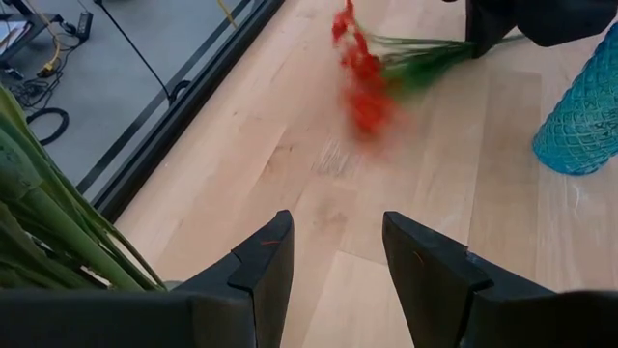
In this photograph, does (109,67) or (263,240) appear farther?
(109,67)

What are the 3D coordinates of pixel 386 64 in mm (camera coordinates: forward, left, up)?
(370, -89, 134)

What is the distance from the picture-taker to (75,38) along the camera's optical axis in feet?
7.852

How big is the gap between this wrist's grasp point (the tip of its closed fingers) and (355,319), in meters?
0.143

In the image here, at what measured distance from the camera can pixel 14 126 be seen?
0.359ft

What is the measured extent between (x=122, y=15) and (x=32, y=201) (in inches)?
119.68

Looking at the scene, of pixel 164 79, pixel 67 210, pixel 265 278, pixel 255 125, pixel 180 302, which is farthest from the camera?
pixel 164 79

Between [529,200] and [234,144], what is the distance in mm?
278

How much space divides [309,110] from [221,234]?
161 mm

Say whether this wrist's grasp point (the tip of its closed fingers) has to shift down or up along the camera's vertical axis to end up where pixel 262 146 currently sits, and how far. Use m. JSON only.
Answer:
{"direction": "up", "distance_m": 0.051}

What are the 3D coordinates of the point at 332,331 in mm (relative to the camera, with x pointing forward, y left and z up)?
(221, -15, -109)

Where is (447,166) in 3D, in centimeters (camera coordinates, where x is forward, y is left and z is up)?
(28.3, -12.4, 0.9)

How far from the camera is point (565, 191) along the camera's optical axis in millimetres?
255

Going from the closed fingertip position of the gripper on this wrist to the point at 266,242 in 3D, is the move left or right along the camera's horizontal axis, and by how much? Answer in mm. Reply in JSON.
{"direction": "left", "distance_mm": 22}

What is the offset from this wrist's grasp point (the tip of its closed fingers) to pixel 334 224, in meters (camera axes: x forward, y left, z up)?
(0.157, -0.010, -0.021)

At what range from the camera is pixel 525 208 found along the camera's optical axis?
9.93 inches

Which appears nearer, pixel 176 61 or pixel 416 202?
pixel 416 202

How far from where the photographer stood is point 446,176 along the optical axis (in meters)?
0.278

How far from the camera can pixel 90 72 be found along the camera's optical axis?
2.120m

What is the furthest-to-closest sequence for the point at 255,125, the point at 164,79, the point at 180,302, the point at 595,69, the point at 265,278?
the point at 164,79 → the point at 255,125 → the point at 595,69 → the point at 265,278 → the point at 180,302

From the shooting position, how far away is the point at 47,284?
0.108 m

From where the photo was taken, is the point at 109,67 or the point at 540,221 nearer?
the point at 540,221

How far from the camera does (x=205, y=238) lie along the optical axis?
10.86 inches

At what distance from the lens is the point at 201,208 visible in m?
0.294

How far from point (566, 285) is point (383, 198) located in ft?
0.462

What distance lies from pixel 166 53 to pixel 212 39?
324 mm

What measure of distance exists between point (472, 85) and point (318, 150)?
18.3 centimetres
